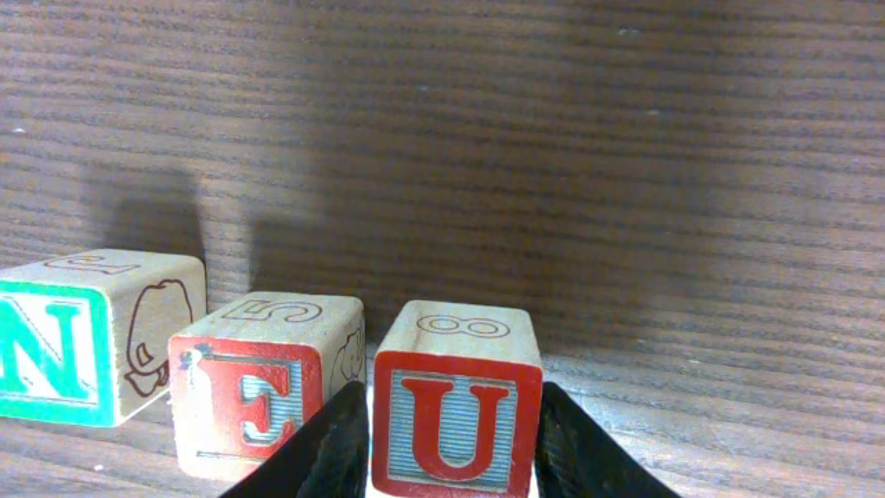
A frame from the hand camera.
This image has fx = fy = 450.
1. Please estimate the fingertips' distance from the block at (459, 378). Roughly is fine.
2 centimeters.
2. Tell me which way, left or right, the TCP should go for the cube at (266, 358).
Left.
3. Up or down in my own frame, to aim at the cube at (266, 358)?
Up.
